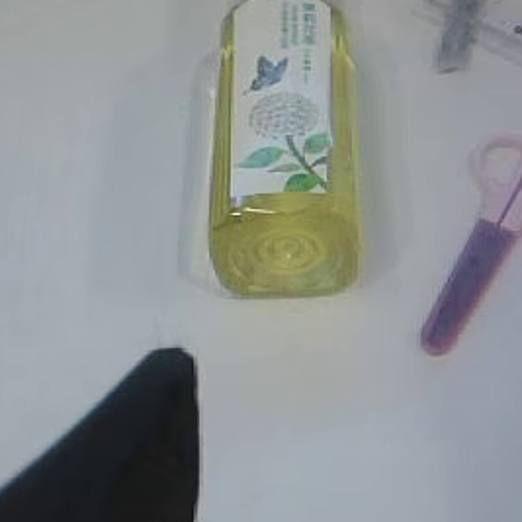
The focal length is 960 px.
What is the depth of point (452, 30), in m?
0.511
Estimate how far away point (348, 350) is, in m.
0.394
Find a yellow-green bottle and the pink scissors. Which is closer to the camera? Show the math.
Yellow-green bottle: pixel (282, 147), depth ≈ 38.1 cm
Pink scissors: pixel (513, 200), depth ≈ 44.3 cm
Comparison: 38.1 < 44.3
Answer: yellow-green bottle
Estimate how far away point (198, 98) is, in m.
0.483
